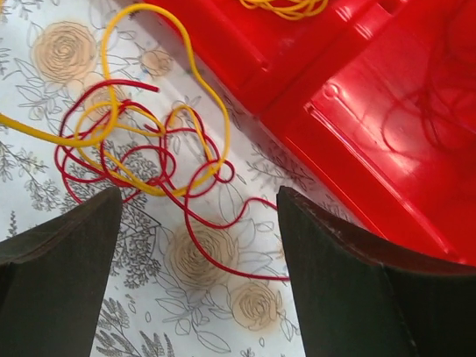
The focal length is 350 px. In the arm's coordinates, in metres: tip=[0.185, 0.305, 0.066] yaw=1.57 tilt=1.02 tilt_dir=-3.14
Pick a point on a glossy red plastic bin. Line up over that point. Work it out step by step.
Glossy red plastic bin: pixel (386, 126)
Going straight down, the gripper lands at: (200, 196)
Error right in the picture ≈ 0.110 m
Error up in the picture ≈ 0.041 m
Picture right, in the arm's axes = (cos(yaw), sin(yaw)) = (cos(1.57), sin(1.57)) = (0.001, 1.000)
Picture up, in the arm's axes = (-sin(yaw), cos(yaw)) = (-1.000, 0.001)
Move = error right · picture right + error up · picture up = 0.110 · (0.001, 1.000) + 0.041 · (-1.000, 0.001) = (-0.041, 0.110) m
Target = tip + move = (0.185, 0.305) + (-0.041, 0.110) = (0.144, 0.415) m
Length of the move = √((-0.041)² + 0.110²) = 0.117 m
Lined up before the move (within 0.02 m)? 0.117 ≥ 0.02, so no
